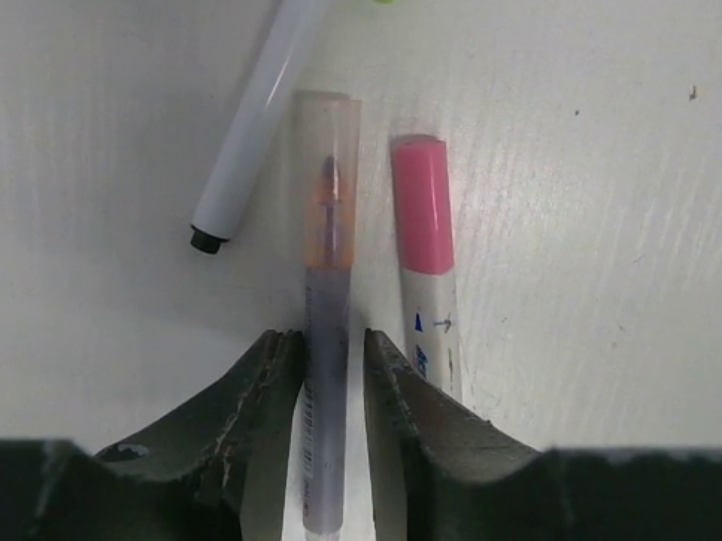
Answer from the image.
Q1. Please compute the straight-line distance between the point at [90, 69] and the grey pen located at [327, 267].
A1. 0.070 meters

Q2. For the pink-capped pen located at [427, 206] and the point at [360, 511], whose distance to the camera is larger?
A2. the point at [360, 511]

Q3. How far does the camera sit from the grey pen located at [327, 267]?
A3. 0.143 meters

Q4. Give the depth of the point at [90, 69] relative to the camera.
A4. 0.126 meters

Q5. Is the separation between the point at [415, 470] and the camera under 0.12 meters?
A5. yes

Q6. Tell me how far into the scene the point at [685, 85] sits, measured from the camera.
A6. 0.146 meters

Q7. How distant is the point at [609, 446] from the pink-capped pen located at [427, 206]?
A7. 0.095 meters

